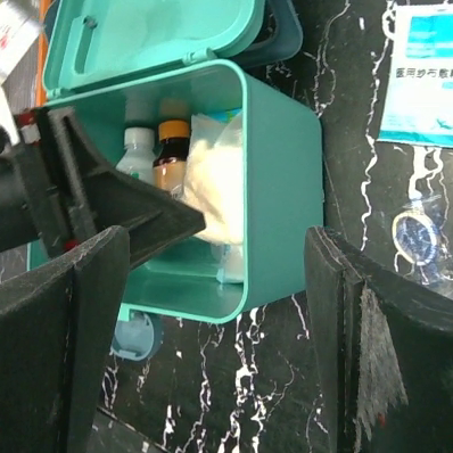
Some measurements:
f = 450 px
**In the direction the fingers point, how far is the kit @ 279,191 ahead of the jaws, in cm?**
9.6

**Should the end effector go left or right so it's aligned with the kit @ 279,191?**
right

